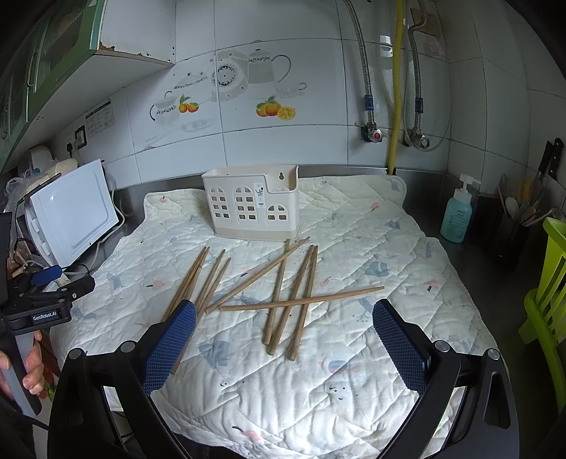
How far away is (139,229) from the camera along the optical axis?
1.826ft

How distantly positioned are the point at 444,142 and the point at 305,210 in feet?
1.569

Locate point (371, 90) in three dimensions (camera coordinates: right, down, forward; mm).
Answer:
(213, -359, 401)

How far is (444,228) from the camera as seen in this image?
1.398 ft

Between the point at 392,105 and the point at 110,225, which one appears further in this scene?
the point at 110,225

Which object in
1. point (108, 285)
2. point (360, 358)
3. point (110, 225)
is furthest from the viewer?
point (110, 225)

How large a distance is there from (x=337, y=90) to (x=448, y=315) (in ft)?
1.775

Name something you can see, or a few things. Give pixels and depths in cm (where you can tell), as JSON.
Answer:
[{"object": "cream chopstick holder", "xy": [253, 208], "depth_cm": 42.5}, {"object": "green rack", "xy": [548, 282]}, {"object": "soap bottle", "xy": [456, 215], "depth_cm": 37.9}]

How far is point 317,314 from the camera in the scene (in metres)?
0.283

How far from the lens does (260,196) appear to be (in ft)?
1.333

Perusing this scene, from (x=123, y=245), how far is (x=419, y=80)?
891 mm

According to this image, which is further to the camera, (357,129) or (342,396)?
(357,129)

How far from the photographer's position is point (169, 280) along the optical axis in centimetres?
35.9

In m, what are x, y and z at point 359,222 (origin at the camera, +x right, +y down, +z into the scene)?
(0.182, -0.042, 0.495)

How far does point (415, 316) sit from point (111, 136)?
963 millimetres

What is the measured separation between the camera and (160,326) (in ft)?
0.254

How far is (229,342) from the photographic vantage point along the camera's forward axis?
0.252 meters

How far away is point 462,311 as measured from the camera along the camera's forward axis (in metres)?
0.235
